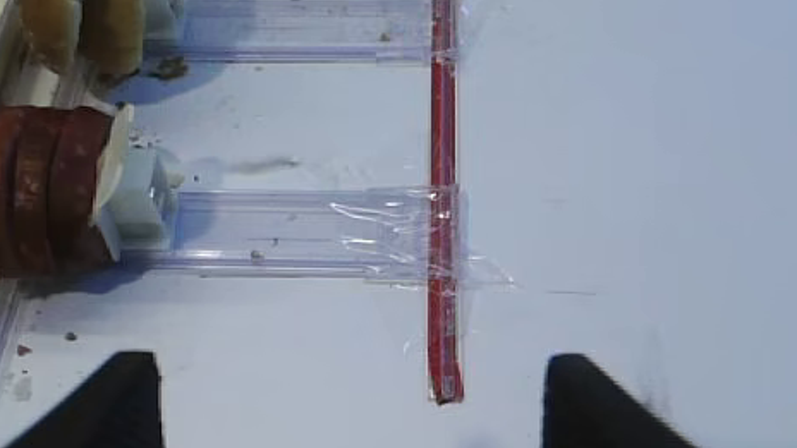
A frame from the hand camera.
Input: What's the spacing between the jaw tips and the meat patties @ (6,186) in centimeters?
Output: 17.8 centimetres
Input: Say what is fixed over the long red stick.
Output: Clear tape and the ends of clear plastic strips are fixed over the red stick.
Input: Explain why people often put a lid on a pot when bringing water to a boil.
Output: A lid traps heat and steam, so the water boils sooner.
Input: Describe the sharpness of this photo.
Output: The photo is a little soft and grainy, but the main shapes are easy to make out.
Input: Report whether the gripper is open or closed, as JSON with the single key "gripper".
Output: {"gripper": "open"}
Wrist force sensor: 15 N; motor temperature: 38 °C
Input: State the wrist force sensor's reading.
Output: The wrist force sensor reads 15 N.
